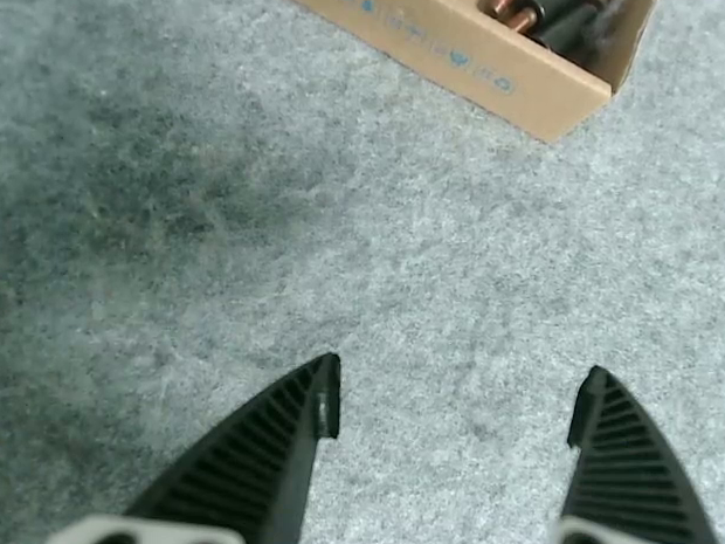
distance the surface at column 587, row 146 to the surface at column 475, row 531: 19 centimetres
the surface at column 215, row 93 range from camera: 23 centimetres
the surface at column 546, row 261 to the surface at column 663, row 456 straight line: 17 centimetres
